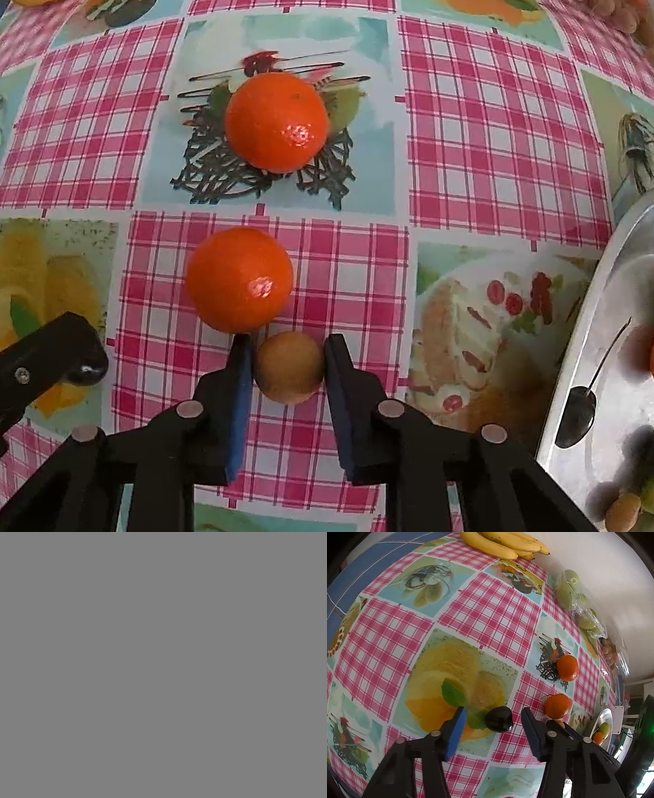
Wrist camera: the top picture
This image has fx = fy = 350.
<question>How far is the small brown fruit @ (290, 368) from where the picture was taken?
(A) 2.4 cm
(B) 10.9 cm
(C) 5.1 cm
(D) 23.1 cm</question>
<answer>(B)</answer>
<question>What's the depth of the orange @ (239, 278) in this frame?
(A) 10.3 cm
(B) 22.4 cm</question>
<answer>(A)</answer>
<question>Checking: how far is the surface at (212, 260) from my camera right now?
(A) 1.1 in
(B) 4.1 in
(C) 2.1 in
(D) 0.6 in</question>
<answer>(B)</answer>
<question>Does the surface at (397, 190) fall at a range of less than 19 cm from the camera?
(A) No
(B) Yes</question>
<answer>(B)</answer>
